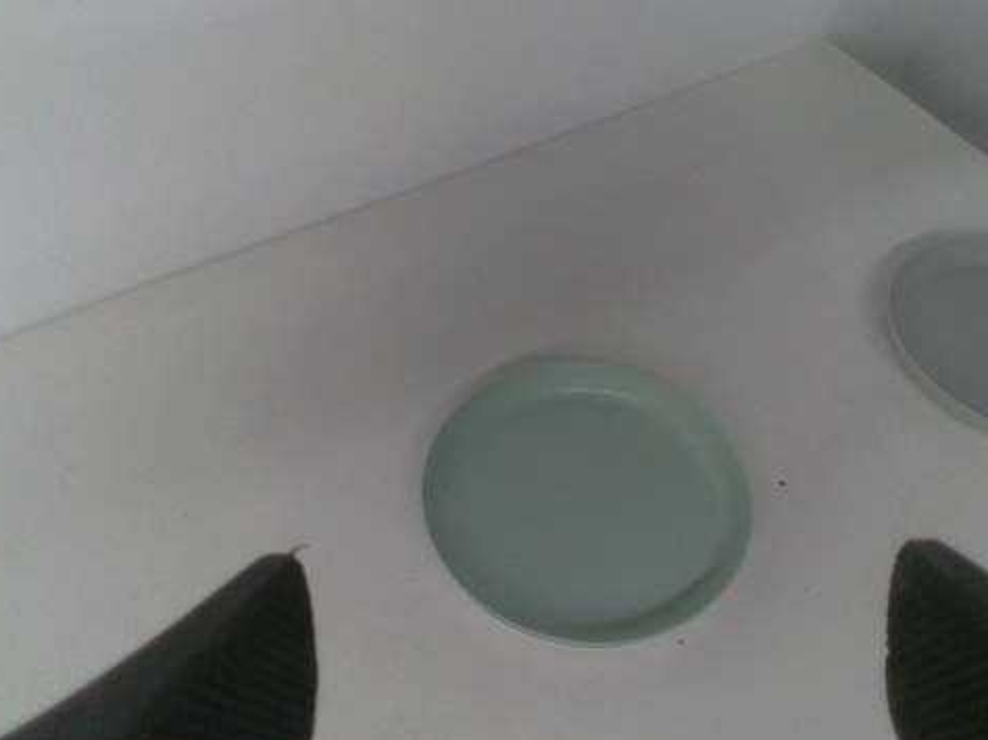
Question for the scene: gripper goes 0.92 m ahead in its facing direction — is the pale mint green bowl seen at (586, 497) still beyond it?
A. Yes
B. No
B

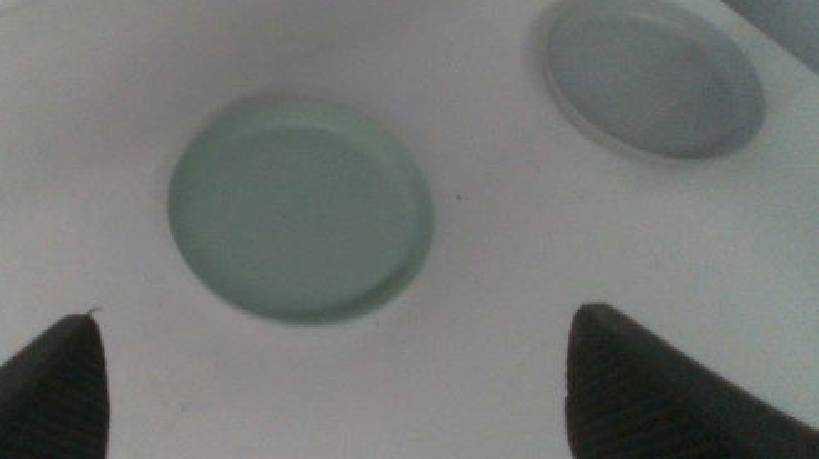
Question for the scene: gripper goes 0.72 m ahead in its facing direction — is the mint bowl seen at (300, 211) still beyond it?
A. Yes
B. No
B

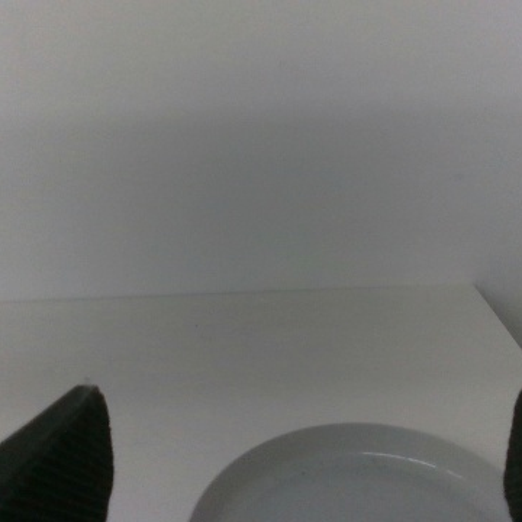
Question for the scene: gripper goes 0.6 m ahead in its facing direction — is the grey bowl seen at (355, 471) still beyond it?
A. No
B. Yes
A

